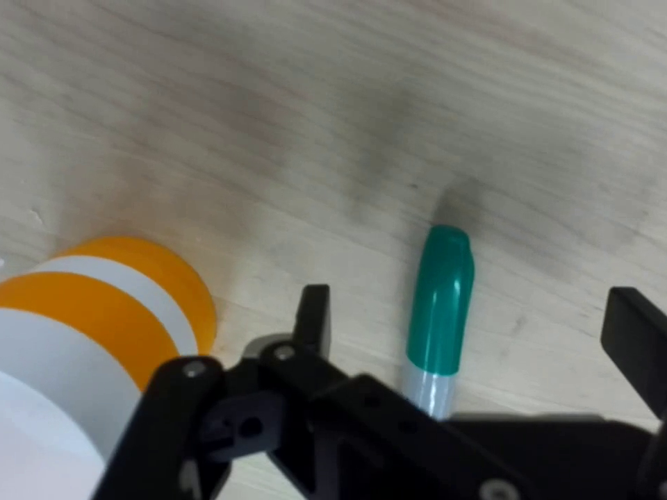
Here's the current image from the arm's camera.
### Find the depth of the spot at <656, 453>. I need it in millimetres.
73 mm

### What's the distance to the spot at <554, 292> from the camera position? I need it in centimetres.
18.3 cm

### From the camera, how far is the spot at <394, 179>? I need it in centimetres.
17.5 cm

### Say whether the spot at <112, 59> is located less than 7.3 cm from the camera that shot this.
No

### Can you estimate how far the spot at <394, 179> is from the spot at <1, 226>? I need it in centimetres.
14.6 cm

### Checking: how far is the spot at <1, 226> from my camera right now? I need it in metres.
0.198 m

